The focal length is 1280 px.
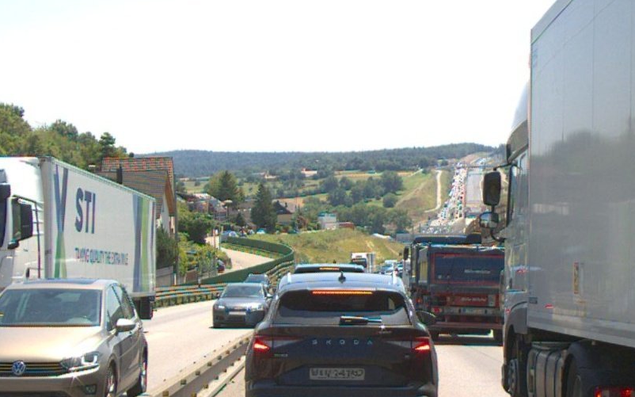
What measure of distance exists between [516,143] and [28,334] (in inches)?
246

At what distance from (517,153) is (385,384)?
4.85m

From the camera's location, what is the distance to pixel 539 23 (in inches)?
499

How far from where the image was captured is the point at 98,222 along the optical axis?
31.1 metres

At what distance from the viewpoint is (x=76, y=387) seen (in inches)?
583

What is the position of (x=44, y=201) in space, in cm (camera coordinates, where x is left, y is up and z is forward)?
(562, -6, 2649)

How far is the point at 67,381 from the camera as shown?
48.4 feet

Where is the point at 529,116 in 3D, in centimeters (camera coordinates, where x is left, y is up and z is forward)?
(-226, 83, 1368)

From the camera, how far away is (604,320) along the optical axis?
966cm

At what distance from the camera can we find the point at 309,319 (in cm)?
1119

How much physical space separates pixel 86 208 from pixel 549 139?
761 inches

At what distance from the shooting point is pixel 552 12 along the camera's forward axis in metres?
12.0

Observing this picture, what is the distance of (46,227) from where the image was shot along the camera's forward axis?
26352mm

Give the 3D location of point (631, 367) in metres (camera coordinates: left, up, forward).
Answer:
(-2.44, -1.25, 9.85)

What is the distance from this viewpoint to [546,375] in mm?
12574

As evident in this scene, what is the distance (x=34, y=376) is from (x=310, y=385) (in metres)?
4.97

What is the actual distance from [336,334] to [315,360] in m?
0.28

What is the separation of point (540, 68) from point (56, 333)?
658 centimetres
